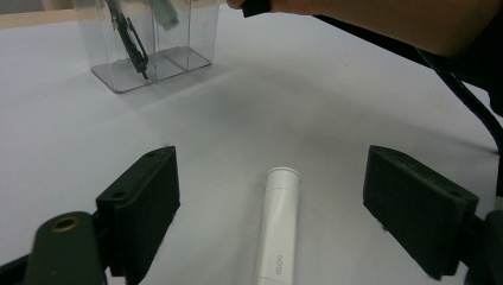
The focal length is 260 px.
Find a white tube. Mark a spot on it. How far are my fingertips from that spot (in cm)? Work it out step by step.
Where the fingertips would meet: pixel (274, 157), depth ≈ 11.2 cm
White tube: pixel (279, 226), depth ≈ 15.4 cm
Forward = object depth - fingertip depth = 15.4 - 11.2 = 4.2 cm
Right of the fingertips ≈ 0.7 cm
Down from the fingertips ≈ 4.4 cm
Distance = √(forward² + right² + down²) = √(4.2² + 0.7² + 4.4²) = 6.1 cm
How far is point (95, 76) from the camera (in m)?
0.261
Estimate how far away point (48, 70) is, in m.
0.253
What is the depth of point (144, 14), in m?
0.218
